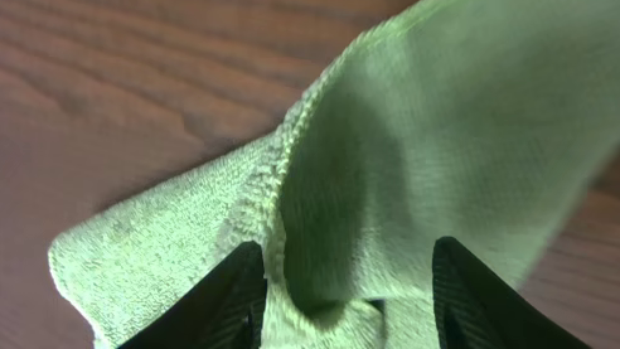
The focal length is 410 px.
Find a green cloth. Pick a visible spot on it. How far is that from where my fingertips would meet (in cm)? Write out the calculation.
Where the fingertips would meet: pixel (340, 270), depth ≈ 9.5 cm
Green cloth: pixel (453, 132), depth ≈ 13.5 cm
Ahead = object depth - fingertip depth = 13.5 - 9.5 = 4.0 cm
Right of the fingertips ≈ 3.7 cm
Down from the fingertips ≈ -3.1 cm
Straight-line distance = √(ahead² + right² + down²) = √(4.0² + 3.7² + (-3.1)²) = 6.3 cm
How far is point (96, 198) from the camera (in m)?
0.203
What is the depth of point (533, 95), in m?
0.128
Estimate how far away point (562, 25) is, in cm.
12.3
